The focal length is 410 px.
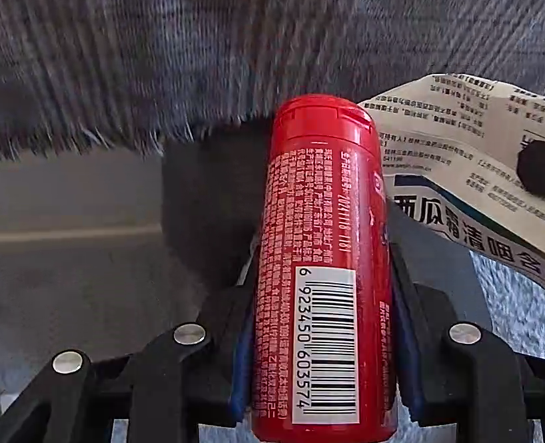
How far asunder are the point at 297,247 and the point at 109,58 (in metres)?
0.161

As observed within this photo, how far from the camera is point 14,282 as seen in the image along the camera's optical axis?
451 millimetres

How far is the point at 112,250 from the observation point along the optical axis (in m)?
0.472

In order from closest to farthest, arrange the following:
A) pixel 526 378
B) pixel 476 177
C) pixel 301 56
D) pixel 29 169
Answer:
pixel 526 378
pixel 476 177
pixel 301 56
pixel 29 169

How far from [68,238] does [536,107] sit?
1.577 ft

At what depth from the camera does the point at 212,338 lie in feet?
0.272

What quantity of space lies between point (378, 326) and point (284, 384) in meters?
0.024

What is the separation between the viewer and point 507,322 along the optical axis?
45.4 centimetres

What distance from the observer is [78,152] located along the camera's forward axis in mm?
260

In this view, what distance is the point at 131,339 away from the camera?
1.444ft

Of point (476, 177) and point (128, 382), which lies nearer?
point (128, 382)

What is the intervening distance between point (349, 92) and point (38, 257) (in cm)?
43.1

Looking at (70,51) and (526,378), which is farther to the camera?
(70,51)

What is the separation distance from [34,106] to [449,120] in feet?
0.745

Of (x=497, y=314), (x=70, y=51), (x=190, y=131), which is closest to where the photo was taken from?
(x=70, y=51)

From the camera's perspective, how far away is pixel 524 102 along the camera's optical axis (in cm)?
12.7

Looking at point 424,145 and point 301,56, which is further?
point 301,56

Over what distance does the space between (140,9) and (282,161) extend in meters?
0.120

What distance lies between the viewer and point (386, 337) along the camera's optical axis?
0.286 ft

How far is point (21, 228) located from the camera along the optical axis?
1.419 feet

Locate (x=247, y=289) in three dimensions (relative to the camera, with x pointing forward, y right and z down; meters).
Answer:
(0.098, -0.006, 0.016)

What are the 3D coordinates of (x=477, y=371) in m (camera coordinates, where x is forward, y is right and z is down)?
(0.065, 0.036, 0.029)

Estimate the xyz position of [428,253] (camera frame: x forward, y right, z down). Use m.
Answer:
(0.249, 0.098, 0.022)
